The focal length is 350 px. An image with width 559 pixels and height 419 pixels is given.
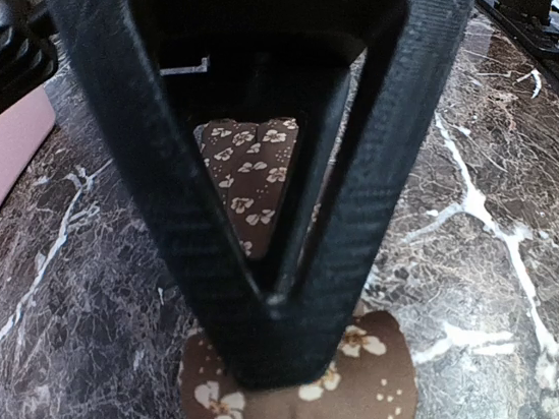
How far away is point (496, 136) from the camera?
0.579ft

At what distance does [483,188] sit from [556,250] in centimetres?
4.9

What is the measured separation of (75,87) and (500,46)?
41.1 cm

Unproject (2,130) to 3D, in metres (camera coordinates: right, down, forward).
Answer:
(-0.193, -0.055, 0.186)

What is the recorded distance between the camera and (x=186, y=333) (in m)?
0.128

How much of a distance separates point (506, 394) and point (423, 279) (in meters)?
0.057

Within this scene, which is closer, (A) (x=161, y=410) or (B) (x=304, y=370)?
(B) (x=304, y=370)

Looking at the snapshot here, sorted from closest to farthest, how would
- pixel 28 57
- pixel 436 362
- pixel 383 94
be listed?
pixel 383 94 → pixel 28 57 → pixel 436 362

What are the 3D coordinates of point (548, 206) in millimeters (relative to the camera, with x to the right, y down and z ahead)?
(136, -1, 141)

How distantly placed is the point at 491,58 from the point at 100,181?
0.311 meters

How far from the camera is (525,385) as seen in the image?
0.094 m

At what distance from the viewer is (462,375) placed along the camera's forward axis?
0.336ft

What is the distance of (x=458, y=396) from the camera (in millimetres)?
97

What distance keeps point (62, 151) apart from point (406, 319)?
24.9cm

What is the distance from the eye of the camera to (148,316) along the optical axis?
13.4 cm

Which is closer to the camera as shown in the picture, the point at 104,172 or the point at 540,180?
the point at 540,180

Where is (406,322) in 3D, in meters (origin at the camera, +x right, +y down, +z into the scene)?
(0.047, 0.042, 0.119)

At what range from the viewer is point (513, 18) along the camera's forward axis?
0.906 ft

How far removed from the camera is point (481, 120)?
0.187m

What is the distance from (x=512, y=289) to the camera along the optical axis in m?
0.119

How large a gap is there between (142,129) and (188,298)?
25 mm

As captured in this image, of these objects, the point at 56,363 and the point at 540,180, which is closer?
the point at 56,363

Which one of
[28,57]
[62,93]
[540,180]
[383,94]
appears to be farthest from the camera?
[62,93]
